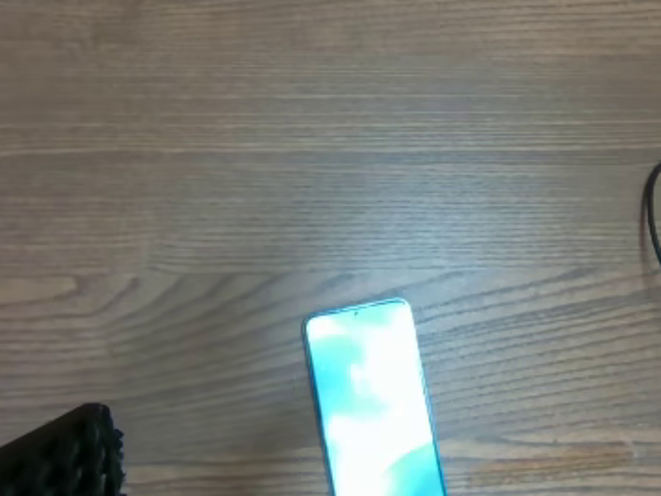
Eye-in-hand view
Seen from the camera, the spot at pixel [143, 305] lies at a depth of 43.4 centimetres.
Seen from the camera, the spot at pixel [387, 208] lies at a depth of 45.0 centimetres.
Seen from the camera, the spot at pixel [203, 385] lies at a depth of 42.6 centimetres.
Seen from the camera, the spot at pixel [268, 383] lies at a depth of 42.8 centimetres.
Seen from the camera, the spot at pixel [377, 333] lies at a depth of 42.7 centimetres.
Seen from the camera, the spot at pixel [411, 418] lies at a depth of 41.8 centimetres.
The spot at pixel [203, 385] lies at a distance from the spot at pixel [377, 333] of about 12.3 centimetres.
